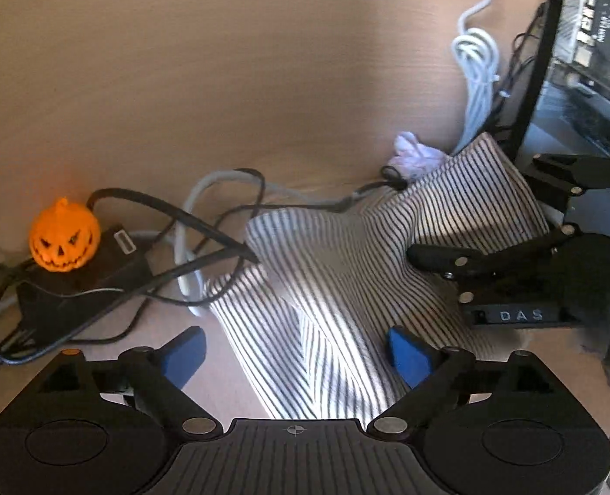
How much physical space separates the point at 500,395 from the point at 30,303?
0.892 ft

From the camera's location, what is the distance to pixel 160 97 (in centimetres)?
19.2

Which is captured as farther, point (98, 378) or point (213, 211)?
point (213, 211)

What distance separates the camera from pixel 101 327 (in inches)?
7.96

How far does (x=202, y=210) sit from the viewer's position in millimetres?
267

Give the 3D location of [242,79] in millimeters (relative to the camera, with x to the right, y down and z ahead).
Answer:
(-45, -124, 214)

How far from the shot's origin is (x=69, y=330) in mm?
177

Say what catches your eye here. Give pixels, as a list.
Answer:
- striped garment (336, 260)

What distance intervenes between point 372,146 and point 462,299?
212mm

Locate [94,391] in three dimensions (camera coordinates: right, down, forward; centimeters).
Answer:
(-5.2, 3.5, 6.2)

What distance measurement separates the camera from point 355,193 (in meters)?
0.30

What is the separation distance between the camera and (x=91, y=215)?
7.89 inches

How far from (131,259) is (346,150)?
217 millimetres

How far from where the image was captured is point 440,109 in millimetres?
326

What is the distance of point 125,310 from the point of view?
215 mm

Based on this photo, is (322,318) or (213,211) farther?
(213,211)

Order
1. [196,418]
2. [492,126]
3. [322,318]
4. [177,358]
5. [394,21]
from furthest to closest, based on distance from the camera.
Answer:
[492,126], [394,21], [322,318], [177,358], [196,418]

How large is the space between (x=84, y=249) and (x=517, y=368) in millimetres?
245
